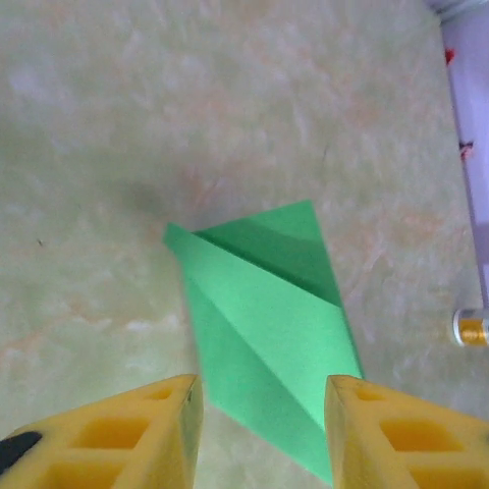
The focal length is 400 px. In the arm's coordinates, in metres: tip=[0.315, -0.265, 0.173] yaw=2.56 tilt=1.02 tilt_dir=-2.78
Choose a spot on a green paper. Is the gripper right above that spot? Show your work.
Green paper: at (269, 318)
Going straight down, the gripper lands at: (56, 354)
Gap right in the image ≈ 0.081 m
Gap up in the image ≈ 0.020 m
Image right, in the arm's axes = (cos(yaw), sin(yaw)) = (cos(2.56), sin(2.56)) = (-0.836, 0.549)
Image up, in the arm's axes = (-sin(yaw), cos(yaw)) = (-0.549, -0.836)
Move = gap right * image right + gap up * image up = 0.081 * (-0.836, 0.549) + 0.020 * (-0.549, -0.836) = (-0.079, 0.028) m
Goal = tip + move = (0.315, -0.265) + (-0.079, 0.028) = (0.236, -0.237) m
Distance to move = sqrt((-0.079)^2 + 0.028^2) = 0.084 m
Lined up (within 0.02 m)? 0.084 >= 0.02, so no
